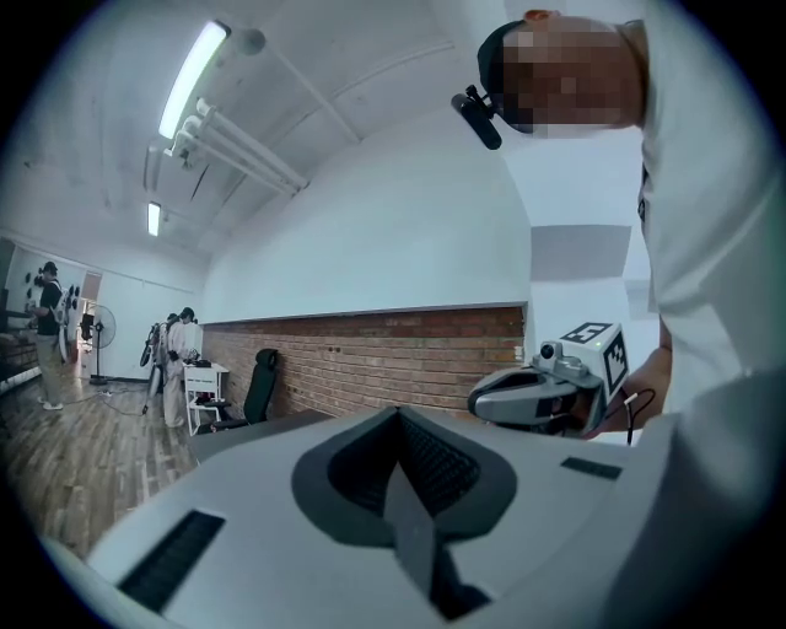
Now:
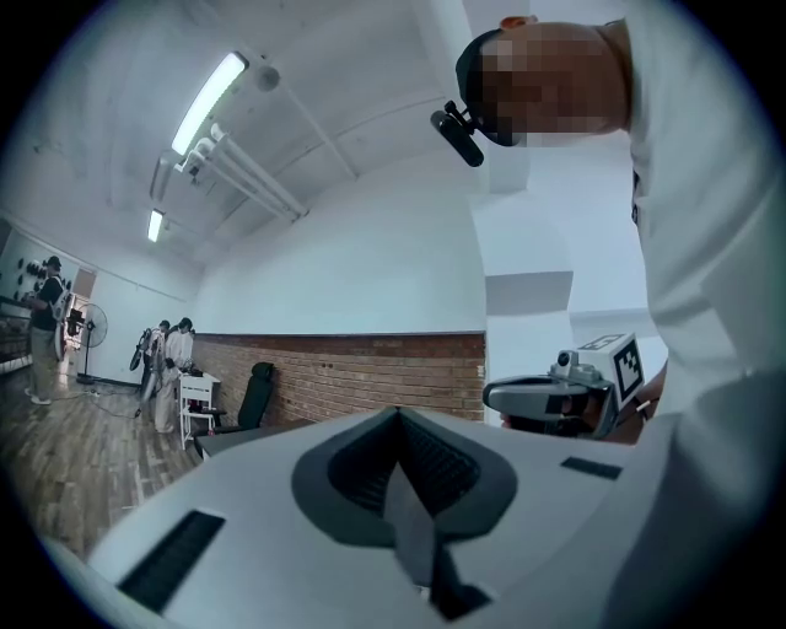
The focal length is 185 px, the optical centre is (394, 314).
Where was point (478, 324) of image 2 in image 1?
[517, 294]
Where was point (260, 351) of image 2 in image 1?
[265, 337]
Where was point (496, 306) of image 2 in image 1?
[541, 270]
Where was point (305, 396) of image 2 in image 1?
[311, 384]
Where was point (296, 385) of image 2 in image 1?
[302, 372]
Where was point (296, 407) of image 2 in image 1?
[303, 396]
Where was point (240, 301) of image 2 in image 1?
[243, 286]
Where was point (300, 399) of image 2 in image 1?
[306, 388]
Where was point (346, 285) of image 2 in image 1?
[353, 255]
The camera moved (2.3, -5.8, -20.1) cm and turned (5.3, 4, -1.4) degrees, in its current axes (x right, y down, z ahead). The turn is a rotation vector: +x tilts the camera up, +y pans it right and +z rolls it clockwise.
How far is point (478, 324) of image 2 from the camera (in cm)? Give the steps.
Same point in image 1: (517, 294)
Lens distortion: too large to triangulate
Depth by eye ≈ 91.3 cm
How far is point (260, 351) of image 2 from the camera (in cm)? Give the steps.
Same point in image 1: (265, 337)
Lens distortion: too large to triangulate
Depth by eye ≈ 171.0 cm
